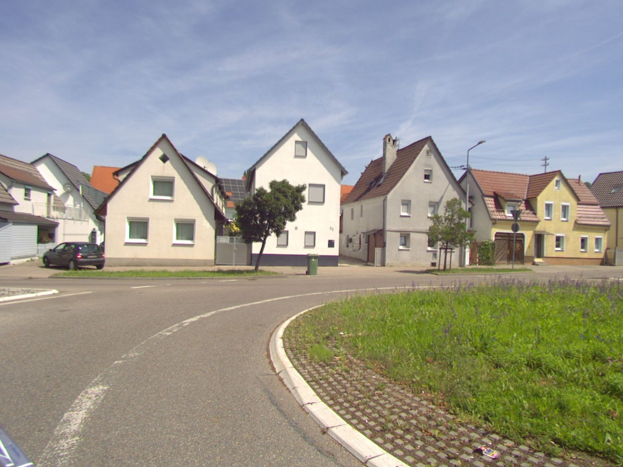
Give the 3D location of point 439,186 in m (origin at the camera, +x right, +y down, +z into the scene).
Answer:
(8.88, -3.16, 27.65)

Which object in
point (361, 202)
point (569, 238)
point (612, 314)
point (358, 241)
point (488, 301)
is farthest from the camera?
point (569, 238)

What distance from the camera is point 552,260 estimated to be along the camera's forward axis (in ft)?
106

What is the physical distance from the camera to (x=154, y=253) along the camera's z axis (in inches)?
913

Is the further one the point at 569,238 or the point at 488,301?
the point at 569,238

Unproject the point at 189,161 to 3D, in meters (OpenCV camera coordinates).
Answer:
(-7.72, -4.43, 24.93)

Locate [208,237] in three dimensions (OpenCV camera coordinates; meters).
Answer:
(-6.22, 0.25, 23.80)

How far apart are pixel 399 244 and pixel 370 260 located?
270 centimetres

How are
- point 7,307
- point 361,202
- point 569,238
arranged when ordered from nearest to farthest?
point 7,307
point 361,202
point 569,238

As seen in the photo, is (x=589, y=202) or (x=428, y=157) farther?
(x=589, y=202)

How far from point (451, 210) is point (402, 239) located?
5396mm

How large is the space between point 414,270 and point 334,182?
746 centimetres

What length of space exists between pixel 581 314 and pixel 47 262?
23.7 meters

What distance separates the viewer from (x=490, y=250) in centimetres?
2987

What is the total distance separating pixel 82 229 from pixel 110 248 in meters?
11.1

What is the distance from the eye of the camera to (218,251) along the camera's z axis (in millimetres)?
24280

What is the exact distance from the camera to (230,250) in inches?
964

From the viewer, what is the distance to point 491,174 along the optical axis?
33.5 metres

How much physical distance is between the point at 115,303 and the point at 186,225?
13828mm

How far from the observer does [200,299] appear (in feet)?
37.2

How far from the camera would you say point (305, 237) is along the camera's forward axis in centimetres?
2532

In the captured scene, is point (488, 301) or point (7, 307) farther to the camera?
point (7, 307)

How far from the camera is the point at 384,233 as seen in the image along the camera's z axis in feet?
88.3
